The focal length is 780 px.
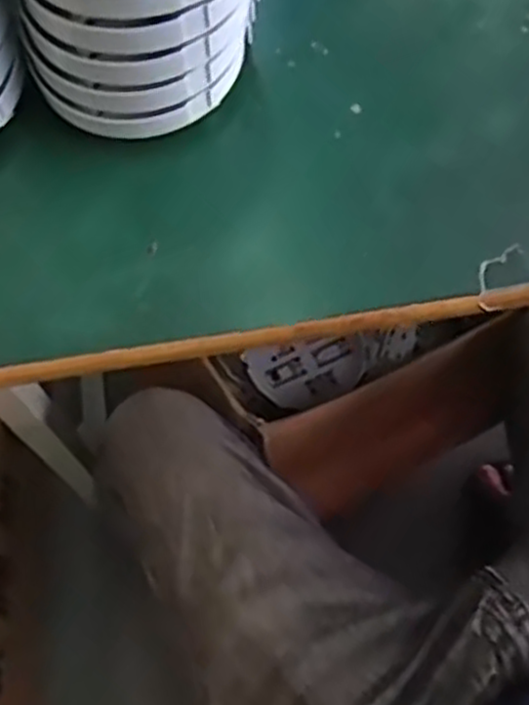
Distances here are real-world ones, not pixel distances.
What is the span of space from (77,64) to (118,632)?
861mm

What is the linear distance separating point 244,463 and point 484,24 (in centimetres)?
33.8

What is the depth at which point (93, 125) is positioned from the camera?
35.7 centimetres

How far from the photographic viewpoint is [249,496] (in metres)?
0.56

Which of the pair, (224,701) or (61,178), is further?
(224,701)

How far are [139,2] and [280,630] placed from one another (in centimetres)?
36.7

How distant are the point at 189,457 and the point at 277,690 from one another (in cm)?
16.5

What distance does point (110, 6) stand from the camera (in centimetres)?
29.7

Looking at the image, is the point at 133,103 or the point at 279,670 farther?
the point at 279,670

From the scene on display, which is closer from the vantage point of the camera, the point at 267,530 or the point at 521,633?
the point at 521,633

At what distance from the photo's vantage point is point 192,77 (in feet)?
1.10

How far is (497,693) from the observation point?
459 mm

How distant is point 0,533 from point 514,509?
563 millimetres

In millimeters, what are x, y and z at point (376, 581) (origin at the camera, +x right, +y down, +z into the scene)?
(73, 149, 522)

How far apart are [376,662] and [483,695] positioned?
63 millimetres

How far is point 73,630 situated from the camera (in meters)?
1.01

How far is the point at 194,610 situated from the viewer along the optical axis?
1.717 ft

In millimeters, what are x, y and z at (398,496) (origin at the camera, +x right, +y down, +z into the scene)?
(165, 177, 980)

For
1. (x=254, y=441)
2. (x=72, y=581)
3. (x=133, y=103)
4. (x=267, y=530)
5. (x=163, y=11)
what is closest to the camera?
(x=163, y=11)

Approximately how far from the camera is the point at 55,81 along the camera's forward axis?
34.2cm

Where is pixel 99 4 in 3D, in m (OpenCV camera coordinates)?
(-0.065, -0.138, 0.297)

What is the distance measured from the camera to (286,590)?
504 mm

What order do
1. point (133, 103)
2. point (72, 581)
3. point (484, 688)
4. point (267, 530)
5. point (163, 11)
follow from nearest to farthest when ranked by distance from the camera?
1. point (163, 11)
2. point (133, 103)
3. point (484, 688)
4. point (267, 530)
5. point (72, 581)
